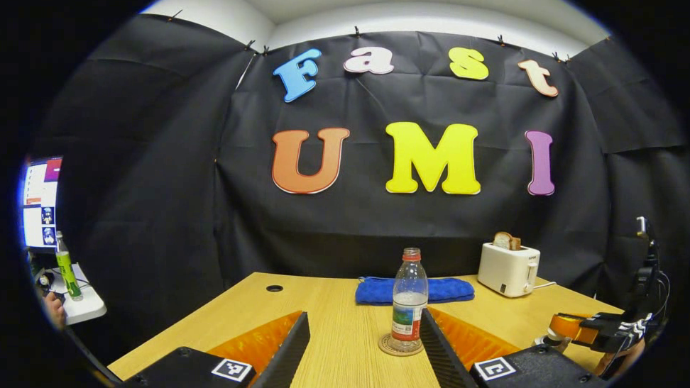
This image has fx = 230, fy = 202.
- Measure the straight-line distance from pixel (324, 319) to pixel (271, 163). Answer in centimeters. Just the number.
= 64.9
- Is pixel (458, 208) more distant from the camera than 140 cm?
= No.
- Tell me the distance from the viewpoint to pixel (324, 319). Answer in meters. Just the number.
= 0.421
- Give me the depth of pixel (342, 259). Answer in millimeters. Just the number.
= 742
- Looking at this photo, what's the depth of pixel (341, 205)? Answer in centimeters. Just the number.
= 76.6
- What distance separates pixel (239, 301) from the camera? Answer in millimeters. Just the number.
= 477
